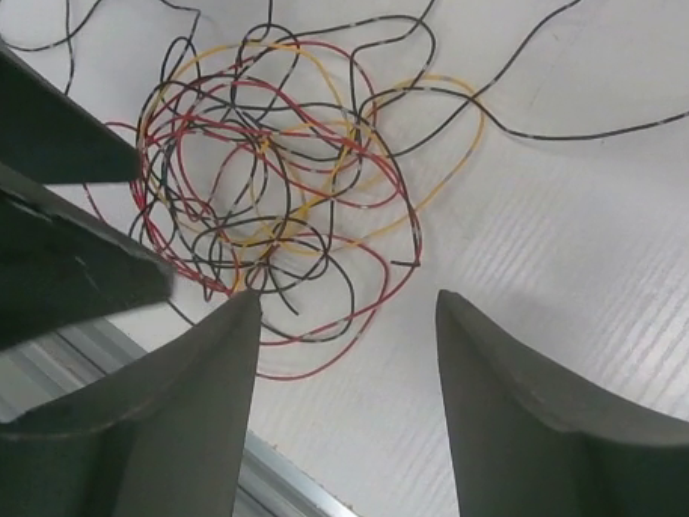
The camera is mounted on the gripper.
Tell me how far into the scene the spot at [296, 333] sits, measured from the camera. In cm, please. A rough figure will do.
28cm

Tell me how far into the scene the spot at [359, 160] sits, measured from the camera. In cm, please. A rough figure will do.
27cm

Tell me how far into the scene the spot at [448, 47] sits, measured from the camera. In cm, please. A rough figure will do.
26cm

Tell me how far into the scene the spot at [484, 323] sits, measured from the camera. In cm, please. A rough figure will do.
12cm

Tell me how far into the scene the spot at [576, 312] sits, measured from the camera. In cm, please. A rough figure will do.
24cm

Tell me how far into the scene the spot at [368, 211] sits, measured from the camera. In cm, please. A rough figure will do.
27cm

